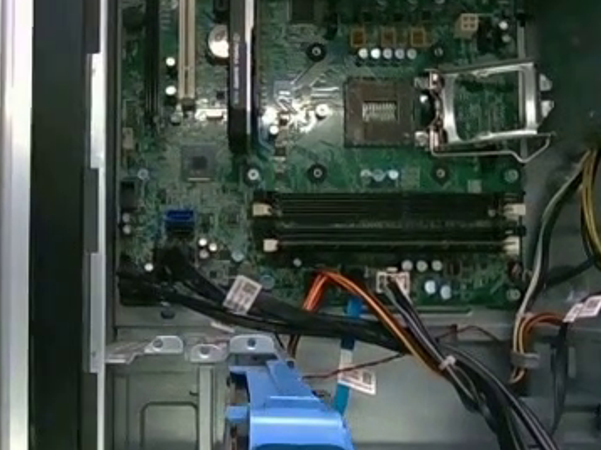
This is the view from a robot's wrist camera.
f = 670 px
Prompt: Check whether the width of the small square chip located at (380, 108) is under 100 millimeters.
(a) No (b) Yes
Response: b

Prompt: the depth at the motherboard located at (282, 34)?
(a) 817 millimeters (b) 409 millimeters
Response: b

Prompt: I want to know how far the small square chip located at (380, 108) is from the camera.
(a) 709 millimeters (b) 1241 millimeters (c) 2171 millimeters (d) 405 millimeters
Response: d

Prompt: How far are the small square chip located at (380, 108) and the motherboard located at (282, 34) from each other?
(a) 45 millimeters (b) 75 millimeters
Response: b

